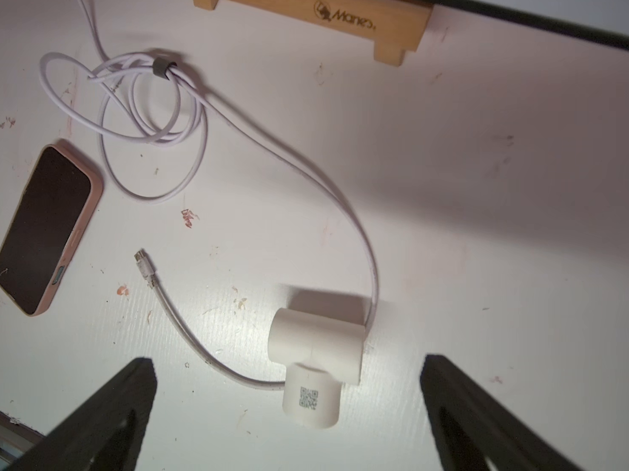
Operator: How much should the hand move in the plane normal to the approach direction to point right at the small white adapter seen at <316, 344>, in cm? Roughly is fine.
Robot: right 2, then down 7
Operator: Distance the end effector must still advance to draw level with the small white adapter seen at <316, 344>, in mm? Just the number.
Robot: 69
